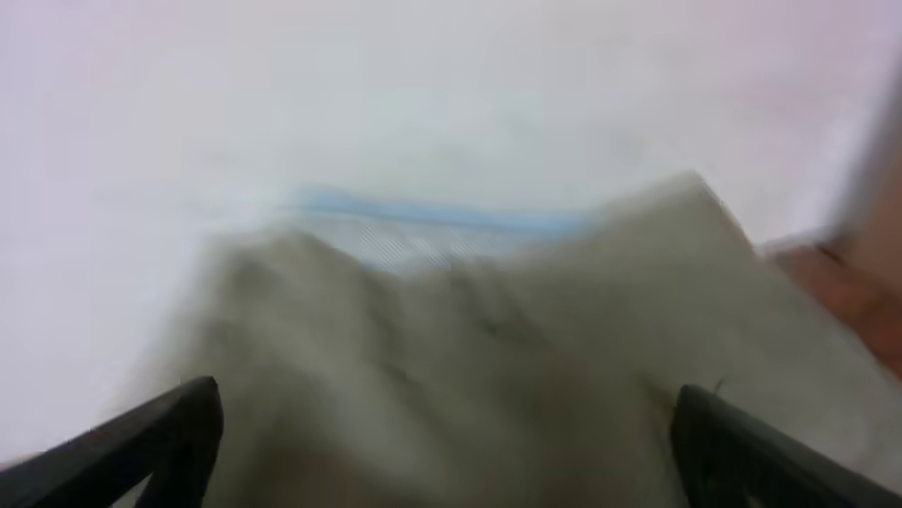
### Need the left-right offset of the pale blue-striped strip at (423, 219) wrt the fingertips.
left: 0.6 inches

### What's the along-axis gap between the gripper tips and the pale blue-striped strip at (423, 219)?
(A) 3.4 inches
(B) 6.7 inches
B

